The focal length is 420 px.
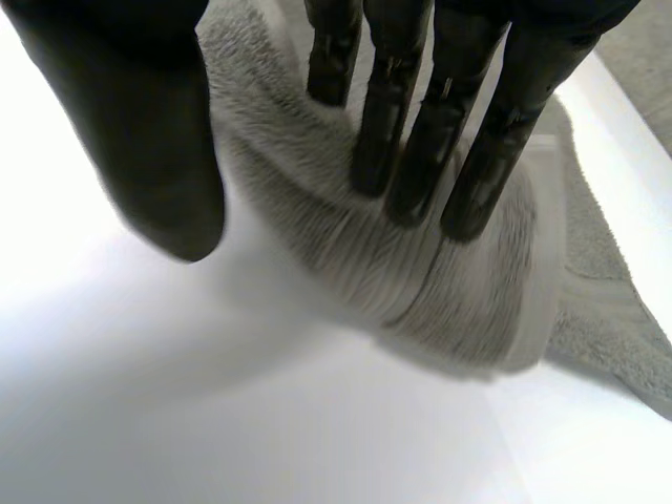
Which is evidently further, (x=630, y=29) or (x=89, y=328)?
(x=630, y=29)

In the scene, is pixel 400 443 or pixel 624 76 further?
pixel 624 76

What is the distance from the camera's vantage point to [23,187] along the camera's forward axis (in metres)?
0.161

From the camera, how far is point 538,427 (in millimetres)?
213

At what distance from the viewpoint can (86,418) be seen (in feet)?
0.462

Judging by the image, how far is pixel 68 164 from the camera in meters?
0.169

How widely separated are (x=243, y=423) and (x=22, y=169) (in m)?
0.133

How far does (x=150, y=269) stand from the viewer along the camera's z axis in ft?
0.550

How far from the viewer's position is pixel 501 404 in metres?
0.208

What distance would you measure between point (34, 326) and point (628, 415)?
30.6cm

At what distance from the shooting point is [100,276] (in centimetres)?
15.9

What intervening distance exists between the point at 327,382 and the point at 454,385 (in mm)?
66

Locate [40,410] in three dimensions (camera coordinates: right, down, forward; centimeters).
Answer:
(-9.7, 5.4, 13.7)

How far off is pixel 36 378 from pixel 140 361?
0.032 meters

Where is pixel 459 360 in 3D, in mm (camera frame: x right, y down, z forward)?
(62, 55, 202)

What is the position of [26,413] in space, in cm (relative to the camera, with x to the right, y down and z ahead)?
(-10.1, 5.4, 13.5)

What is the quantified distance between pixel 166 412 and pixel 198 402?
0.038ft

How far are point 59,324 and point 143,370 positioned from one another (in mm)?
34

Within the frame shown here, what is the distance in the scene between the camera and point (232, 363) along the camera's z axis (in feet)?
0.542

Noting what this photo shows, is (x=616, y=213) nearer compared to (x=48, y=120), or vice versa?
(x=48, y=120)

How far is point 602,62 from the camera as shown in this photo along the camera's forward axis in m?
0.622
